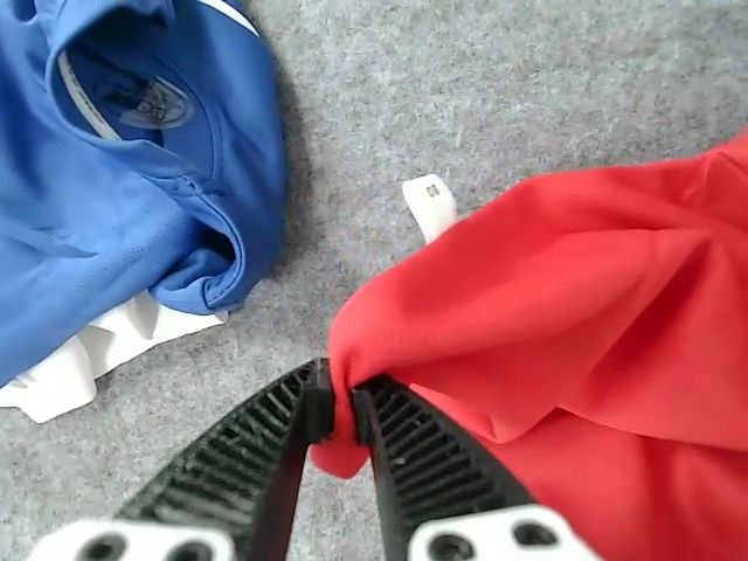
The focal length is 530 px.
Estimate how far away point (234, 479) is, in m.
0.09
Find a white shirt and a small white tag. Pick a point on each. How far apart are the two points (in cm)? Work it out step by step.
White shirt: pixel (83, 357), depth: about 22.8 cm
Small white tag: pixel (430, 203), depth: about 21.1 cm
Gap across the image: about 15.9 cm
Depth gap = 22.8 - 21.1 = 1.7 cm
Straight-line distance = sqrt(gap across the image^2 + depth gap^2) = sqrt(15.9^2 + 1.7^2) = 16.0 cm
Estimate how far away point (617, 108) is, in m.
0.20
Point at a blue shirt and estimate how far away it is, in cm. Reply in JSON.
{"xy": [105, 210], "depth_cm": 20.2}
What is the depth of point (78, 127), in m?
0.17
